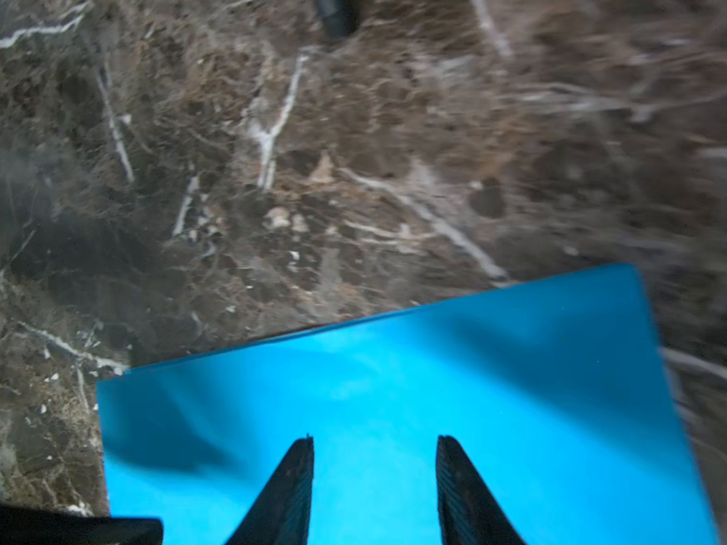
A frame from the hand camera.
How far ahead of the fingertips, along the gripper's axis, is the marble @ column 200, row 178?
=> 137mm.
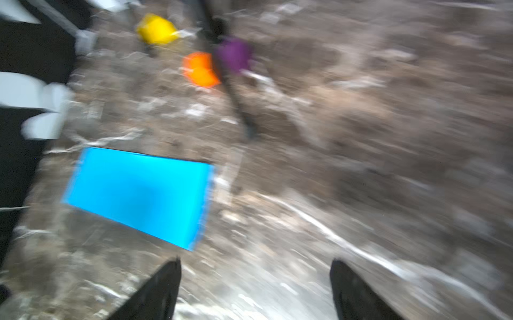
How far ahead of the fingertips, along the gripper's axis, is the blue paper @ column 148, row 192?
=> 163mm.
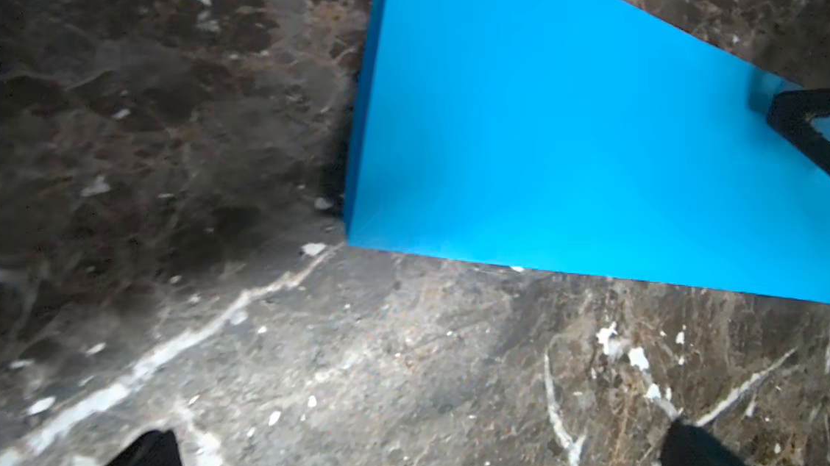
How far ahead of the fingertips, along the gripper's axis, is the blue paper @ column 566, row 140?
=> 113mm.
